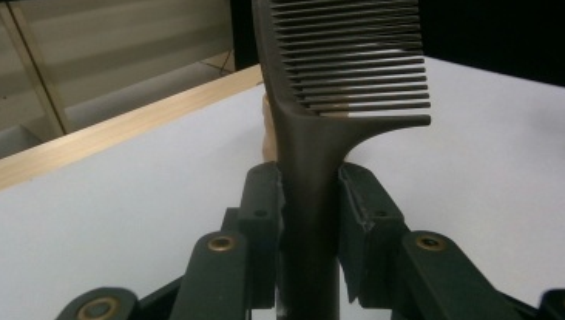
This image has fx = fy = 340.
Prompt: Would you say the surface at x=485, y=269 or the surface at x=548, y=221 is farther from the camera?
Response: surface at x=548, y=221

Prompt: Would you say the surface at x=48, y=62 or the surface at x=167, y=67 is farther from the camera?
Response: surface at x=167, y=67

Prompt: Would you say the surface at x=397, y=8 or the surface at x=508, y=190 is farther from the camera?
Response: surface at x=508, y=190

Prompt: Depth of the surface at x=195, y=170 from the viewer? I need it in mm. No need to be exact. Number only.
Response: 327

